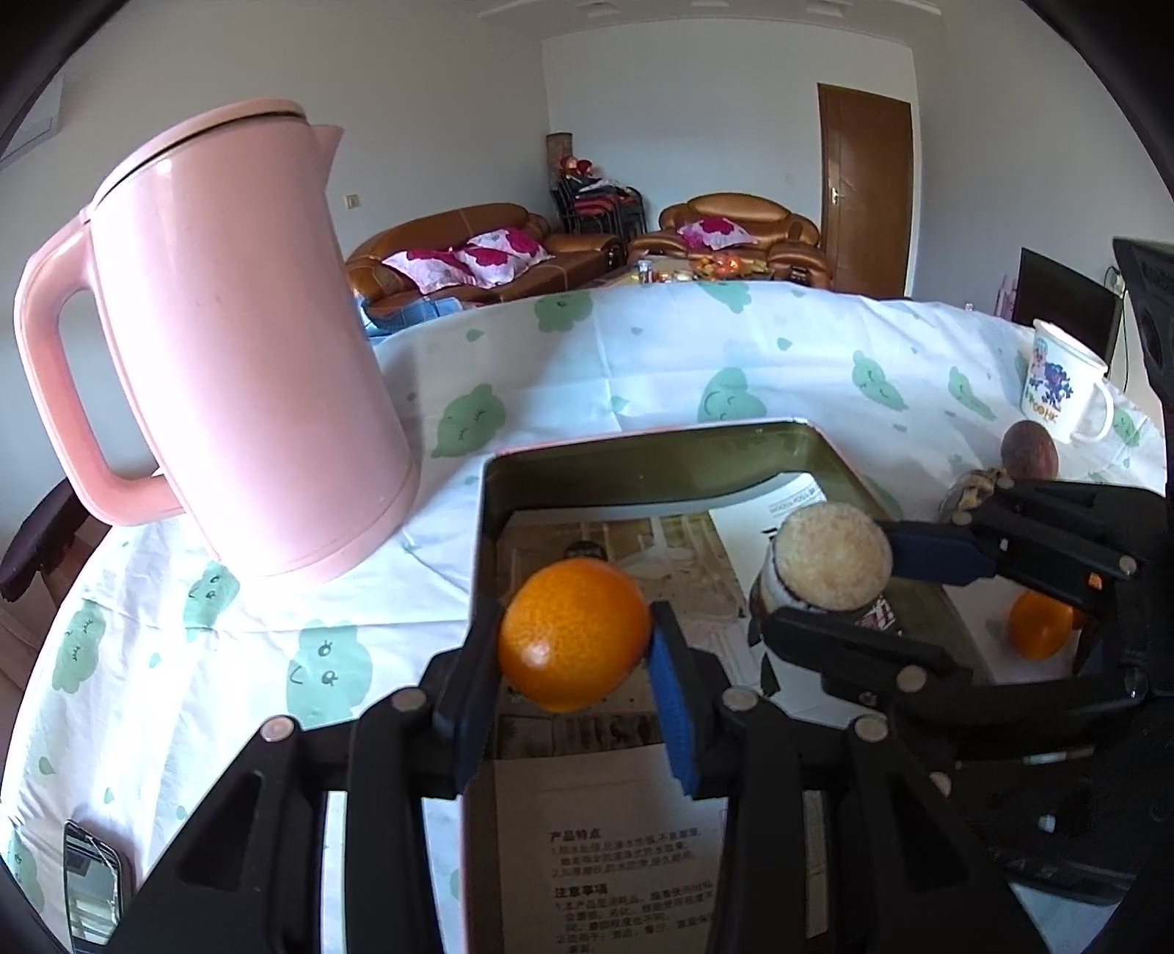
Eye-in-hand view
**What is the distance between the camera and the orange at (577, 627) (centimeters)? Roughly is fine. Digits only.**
10

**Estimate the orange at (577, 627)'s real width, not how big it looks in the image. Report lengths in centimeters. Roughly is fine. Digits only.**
3

